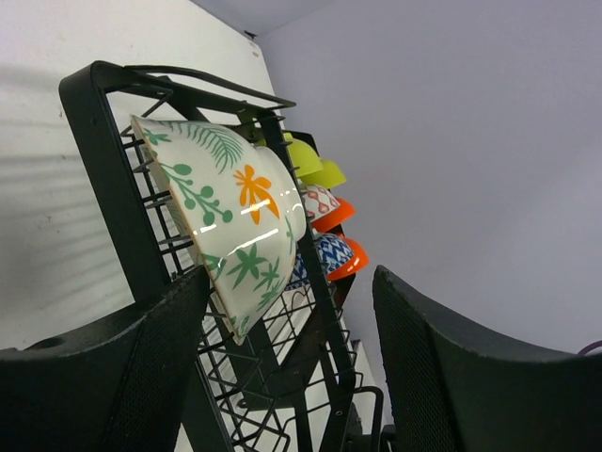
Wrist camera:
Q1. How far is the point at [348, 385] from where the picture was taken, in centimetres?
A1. About 34.6 centimetres.

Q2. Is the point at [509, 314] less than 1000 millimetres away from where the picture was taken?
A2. yes

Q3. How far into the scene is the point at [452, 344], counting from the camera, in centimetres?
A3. The point at [452, 344] sits about 7.2 centimetres away.

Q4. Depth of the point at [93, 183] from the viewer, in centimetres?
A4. Estimated at 14.6 centimetres.

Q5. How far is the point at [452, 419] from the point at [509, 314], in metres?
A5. About 0.847 metres, straight-line.

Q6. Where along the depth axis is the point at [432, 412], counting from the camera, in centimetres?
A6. 7.8 centimetres or so.

